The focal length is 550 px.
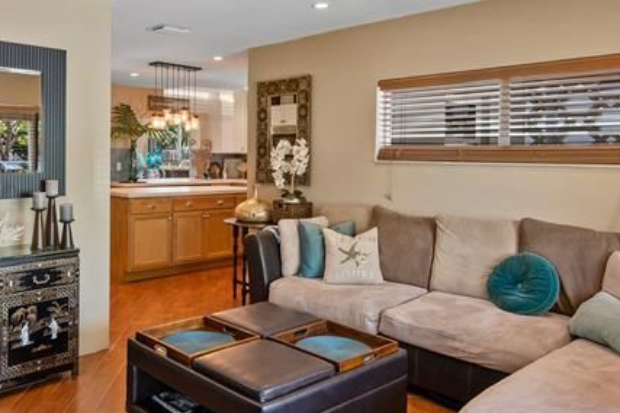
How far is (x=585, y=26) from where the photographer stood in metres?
3.58

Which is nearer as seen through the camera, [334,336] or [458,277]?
[334,336]

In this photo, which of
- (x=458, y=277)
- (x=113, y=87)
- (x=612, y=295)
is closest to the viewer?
(x=612, y=295)

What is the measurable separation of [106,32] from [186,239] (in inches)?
117

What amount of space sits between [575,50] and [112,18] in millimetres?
3184

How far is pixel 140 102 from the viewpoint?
8.31 meters

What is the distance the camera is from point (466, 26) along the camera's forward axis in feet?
13.3

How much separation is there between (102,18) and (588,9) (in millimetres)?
3065

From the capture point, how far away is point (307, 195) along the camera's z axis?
5.11m

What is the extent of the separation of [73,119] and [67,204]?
58 centimetres

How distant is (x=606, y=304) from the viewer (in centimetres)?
303

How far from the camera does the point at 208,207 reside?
6.29 m

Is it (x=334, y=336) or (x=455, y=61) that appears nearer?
(x=334, y=336)

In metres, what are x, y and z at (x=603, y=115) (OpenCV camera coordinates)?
(1.73, -0.57, 3.63)

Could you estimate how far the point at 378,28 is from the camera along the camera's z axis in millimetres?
4509

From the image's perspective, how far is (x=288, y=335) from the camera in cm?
286

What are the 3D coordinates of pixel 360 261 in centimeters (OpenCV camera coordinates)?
(32, 36, 400)

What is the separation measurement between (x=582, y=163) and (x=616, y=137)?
0.75ft

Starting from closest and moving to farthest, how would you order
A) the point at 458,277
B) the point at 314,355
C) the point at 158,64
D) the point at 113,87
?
the point at 314,355, the point at 458,277, the point at 158,64, the point at 113,87

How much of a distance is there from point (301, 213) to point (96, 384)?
222cm

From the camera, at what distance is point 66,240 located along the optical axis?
3.22m

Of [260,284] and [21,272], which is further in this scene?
[260,284]

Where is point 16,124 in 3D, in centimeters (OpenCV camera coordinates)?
(-179, -50, 313)
